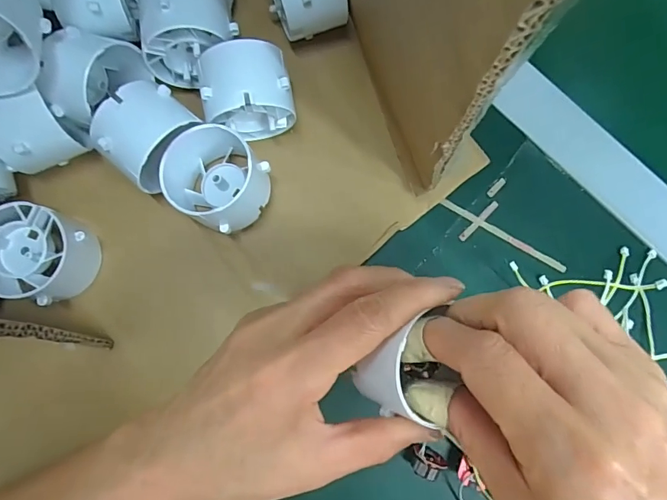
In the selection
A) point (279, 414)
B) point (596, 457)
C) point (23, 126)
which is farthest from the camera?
point (23, 126)

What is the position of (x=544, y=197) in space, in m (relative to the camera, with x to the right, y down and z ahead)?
(0.135, -0.034, 0.280)

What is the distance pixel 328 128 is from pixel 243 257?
0.309ft

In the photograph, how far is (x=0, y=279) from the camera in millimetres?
218

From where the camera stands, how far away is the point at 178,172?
24.0 centimetres

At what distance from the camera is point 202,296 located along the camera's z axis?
0.839 feet

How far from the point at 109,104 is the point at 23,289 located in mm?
103

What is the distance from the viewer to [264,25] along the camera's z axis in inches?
10.63

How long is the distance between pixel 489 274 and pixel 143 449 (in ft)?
0.688

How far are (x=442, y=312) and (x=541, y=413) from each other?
5.3 cm

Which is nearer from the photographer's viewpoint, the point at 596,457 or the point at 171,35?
the point at 596,457

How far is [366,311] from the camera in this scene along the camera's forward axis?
0.516 feet

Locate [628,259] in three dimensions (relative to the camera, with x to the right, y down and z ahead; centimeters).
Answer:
(18.4, 0.6, 27.2)

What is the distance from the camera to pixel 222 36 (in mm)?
231

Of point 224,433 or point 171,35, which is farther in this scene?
point 171,35

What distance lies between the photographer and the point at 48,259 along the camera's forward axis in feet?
0.727

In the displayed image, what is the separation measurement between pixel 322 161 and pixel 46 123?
0.145 m

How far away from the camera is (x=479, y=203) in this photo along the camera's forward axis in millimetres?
276

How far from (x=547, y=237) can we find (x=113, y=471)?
0.868ft

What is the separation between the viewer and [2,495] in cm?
19.7

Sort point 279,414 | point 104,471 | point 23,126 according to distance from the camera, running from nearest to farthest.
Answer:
1. point 279,414
2. point 104,471
3. point 23,126

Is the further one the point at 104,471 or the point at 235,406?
the point at 104,471

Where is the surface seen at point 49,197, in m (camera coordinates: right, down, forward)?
(-0.166, -0.031, 0.257)
